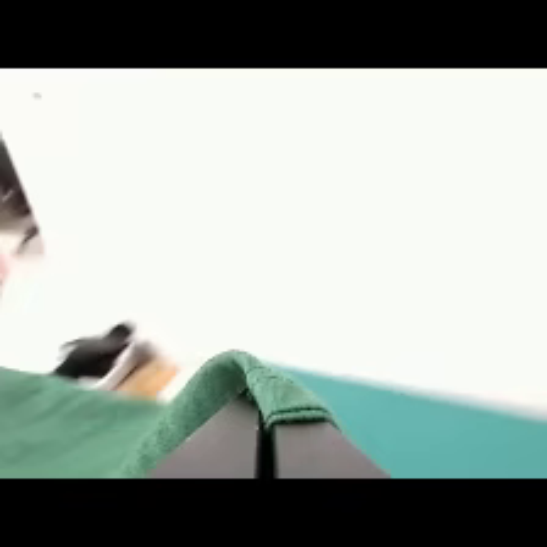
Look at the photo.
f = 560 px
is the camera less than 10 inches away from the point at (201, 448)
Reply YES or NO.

YES

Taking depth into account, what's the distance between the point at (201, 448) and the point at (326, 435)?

approx 1.3 inches

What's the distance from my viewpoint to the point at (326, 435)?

6.0 inches from the camera.

